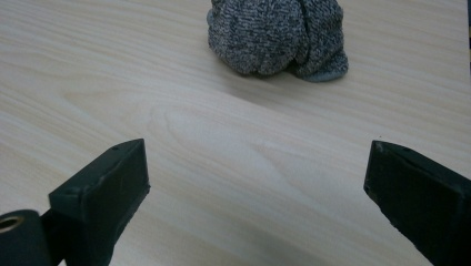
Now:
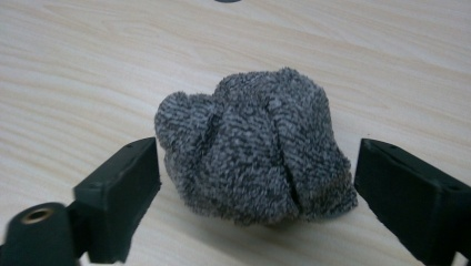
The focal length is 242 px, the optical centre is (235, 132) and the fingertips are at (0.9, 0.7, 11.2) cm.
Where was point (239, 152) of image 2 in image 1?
out of view
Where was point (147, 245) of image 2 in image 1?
[182, 95]
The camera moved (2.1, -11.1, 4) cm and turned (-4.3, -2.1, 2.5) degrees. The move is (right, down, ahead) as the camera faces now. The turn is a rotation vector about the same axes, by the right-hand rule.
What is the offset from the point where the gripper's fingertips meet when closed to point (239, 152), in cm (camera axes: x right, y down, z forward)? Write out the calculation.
Same point in image 1: out of view, so can't triangulate
Estimated depth ≈ 10.2 cm
Right of the camera = (x - centre x) · depth / focal length = (239 - 235) · 10.2 / 242 = 0.2 cm
Down from the camera = (y - centre y) · depth / focal length = (152 - 132) · 10.2 / 242 = 0.8 cm
Offset = (right, down, depth) - fingertips = (0.2, 0.8, 10.2) - (0.9, 0.7, 11.2) = (-0.7, 0.1, -1.0) cm
Between the fingers? yes
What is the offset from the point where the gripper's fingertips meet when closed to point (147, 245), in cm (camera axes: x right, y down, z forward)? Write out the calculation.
Same point in image 1: (182, 95)
Lens distortion: small
With the camera's turn undone = (182, 95) rotated by (4.3, 2.1, -2.5) degrees = (189, 79)
Shift in y = 79 - 245 = -166 px
Pixels from centre = 79 - 132 = -53 px
Depth = (focal length · move down - pixels from centre · move ahead) / shift = (242 · (-11.1) - (-53) · 4) / (-166) = (-2686.2 - (-212)) / (-166) = -2474.2 / (-166) = 14.9 cm
Right of the camera = (x - centre x) · depth / focal length = (147 - 235) · 14.9 / 242 = -5.4 cm
Down from the camera = (y - centre y) · depth / focal length = (245 - 132) · 14.9 / 242 = 7.0 cm
Offset = (right, down, depth) - fingertips = (-5.4, 7.0, 14.9) - (0.9, 0.7, 11.2) = (-6.3, 6.3, 3.7) cm
Between the fingers? no
